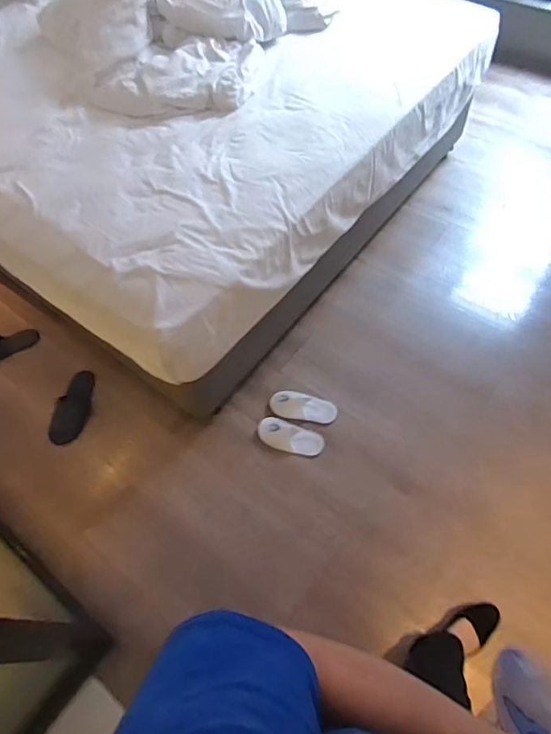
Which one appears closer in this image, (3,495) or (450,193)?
(3,495)

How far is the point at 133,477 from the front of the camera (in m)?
1.48

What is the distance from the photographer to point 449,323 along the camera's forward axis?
5.894 feet

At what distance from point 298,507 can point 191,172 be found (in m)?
1.02

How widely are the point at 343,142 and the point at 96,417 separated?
3.897 ft

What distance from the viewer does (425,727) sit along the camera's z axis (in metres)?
0.34

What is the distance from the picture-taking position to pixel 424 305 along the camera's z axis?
1.84m

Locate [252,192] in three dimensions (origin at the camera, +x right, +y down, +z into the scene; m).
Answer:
(-0.061, -0.473, 1.270)

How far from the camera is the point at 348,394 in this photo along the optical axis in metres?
1.65

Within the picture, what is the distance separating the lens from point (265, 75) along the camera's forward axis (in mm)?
1584

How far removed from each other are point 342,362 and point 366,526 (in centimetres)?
58.3

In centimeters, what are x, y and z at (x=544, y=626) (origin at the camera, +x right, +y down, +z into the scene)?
(73.3, 70.8, 129.3)

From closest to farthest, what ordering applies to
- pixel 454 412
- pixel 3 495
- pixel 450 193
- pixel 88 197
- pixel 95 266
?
pixel 95 266, pixel 88 197, pixel 3 495, pixel 454 412, pixel 450 193

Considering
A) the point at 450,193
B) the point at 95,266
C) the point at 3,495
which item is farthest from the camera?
the point at 450,193

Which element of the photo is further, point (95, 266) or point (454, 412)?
point (454, 412)

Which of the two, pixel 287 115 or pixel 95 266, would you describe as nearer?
pixel 95 266

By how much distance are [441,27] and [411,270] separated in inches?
35.43

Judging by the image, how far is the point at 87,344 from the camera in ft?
5.76

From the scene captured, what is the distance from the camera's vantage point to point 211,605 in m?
1.30

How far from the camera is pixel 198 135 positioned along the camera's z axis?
4.663 ft

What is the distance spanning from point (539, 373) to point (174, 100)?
1527 mm

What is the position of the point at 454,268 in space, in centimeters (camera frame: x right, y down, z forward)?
(76.2, -42.1, 198.3)

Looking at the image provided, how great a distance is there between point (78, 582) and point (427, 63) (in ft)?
6.48
